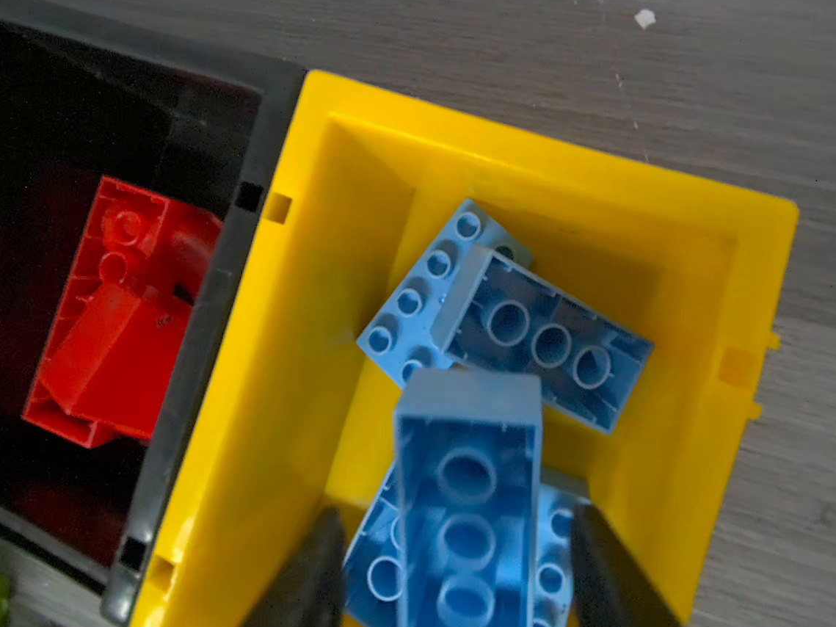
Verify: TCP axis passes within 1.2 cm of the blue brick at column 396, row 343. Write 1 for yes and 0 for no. 0
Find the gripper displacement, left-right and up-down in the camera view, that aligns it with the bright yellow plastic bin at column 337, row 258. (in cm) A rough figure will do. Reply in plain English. It needs 4 cm to the left and 2 cm up.
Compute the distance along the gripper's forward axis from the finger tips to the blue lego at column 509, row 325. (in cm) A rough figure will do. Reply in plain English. About 6 cm.
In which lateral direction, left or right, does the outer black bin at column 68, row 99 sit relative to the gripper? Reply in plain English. For the outer black bin at column 68, row 99, it's left.
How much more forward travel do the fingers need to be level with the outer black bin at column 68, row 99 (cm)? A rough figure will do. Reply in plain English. About 12 cm along the axis.
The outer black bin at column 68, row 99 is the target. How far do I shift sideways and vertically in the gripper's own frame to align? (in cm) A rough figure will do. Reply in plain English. The sideways and vertical offset from the gripper's axis to the outer black bin at column 68, row 99 is 14 cm to the left and 5 cm up.
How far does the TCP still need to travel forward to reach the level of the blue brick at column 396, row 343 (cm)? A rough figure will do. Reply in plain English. 8 cm forward.
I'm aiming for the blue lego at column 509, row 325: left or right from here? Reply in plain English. Right, that's it.
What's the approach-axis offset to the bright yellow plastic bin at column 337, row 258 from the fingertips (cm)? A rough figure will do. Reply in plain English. Close to 7 cm.
